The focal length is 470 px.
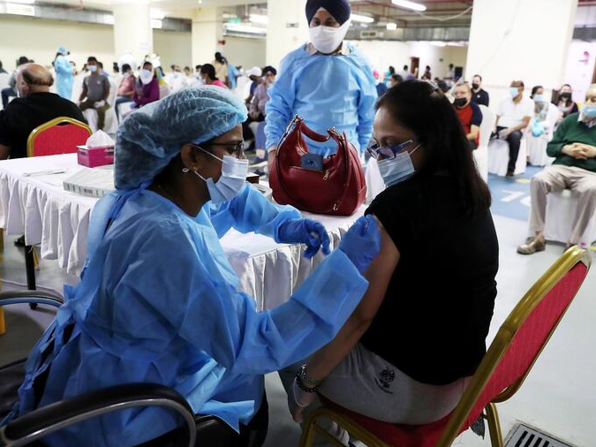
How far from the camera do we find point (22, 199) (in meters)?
2.23

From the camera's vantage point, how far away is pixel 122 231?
939mm

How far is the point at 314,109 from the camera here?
2.47 metres

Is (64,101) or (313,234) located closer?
(313,234)

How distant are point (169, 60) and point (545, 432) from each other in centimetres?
2221

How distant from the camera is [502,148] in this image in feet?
21.4

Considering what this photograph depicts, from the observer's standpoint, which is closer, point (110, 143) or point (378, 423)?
point (378, 423)

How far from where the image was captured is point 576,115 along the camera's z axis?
3.84 metres

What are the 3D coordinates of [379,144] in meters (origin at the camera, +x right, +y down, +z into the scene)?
(0.21, -0.21, 1.24)

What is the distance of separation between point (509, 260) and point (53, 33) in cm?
1860

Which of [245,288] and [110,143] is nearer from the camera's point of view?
[245,288]

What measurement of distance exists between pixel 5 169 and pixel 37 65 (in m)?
1.15

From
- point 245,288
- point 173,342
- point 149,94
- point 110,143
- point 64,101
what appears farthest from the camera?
point 149,94

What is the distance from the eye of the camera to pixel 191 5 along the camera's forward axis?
45.8 ft

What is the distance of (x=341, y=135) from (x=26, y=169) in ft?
5.38

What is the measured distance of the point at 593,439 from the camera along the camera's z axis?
1.76m

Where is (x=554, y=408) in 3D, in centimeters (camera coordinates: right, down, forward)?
(105, 76, 193)

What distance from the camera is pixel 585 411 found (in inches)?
75.6

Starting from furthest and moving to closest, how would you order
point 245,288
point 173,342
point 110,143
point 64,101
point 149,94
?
point 149,94
point 64,101
point 110,143
point 245,288
point 173,342

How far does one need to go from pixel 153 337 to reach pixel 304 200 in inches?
38.7

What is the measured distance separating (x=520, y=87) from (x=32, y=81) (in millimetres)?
6479

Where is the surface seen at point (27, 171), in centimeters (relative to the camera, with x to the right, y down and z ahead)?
(-130, -25, 230)

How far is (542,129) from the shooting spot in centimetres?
731
